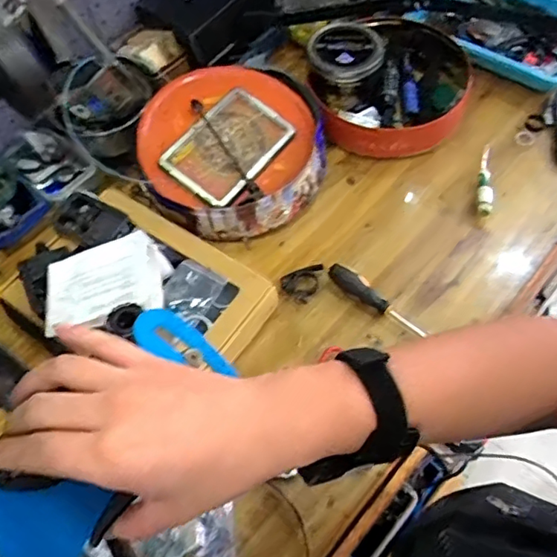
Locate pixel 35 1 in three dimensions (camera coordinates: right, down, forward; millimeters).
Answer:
(-335, -382, 792)

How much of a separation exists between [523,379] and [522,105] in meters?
0.829

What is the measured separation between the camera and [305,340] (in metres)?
0.791

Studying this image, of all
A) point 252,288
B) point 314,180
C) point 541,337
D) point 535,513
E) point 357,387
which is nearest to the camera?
point 357,387

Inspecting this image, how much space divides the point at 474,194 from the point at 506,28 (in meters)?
0.420

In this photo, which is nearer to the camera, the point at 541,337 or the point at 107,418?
the point at 107,418

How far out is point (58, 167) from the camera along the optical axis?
0.942 m

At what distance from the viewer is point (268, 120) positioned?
88.2 cm

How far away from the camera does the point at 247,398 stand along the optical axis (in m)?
0.310

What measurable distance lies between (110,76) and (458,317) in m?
0.636

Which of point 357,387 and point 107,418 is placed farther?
point 357,387

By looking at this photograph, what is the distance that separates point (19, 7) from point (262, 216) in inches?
17.03

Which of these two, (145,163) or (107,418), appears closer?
(107,418)

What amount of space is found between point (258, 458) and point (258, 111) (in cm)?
68.8

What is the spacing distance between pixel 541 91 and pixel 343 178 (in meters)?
0.439

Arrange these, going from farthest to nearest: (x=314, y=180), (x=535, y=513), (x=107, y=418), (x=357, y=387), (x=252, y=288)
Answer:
(x=314, y=180) > (x=252, y=288) > (x=535, y=513) > (x=357, y=387) > (x=107, y=418)

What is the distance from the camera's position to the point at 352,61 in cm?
92.8

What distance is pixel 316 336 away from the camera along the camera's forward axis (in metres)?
0.787

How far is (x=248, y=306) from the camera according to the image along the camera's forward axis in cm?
78.7

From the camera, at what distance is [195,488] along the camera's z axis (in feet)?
0.956

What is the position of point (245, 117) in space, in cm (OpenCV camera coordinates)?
(-5.2, -25.4, 88.0)

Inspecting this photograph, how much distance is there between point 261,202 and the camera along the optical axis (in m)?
0.804

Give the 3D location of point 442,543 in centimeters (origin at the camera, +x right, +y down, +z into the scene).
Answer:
(12.8, 20.8, 42.3)
